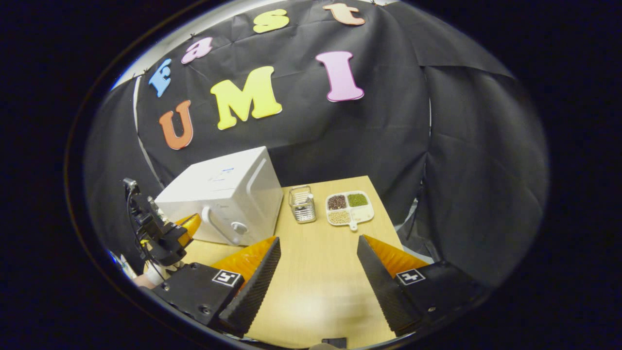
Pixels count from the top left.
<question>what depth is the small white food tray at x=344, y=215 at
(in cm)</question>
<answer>51.3 cm.</answer>
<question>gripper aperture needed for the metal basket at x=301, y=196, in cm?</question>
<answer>Around 7.6 cm, I'd say.</answer>
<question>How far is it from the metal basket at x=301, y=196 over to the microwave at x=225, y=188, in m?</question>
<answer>Roughly 0.278 m in a straight line.</answer>
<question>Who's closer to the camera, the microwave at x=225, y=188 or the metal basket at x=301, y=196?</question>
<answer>Closer: the microwave</answer>
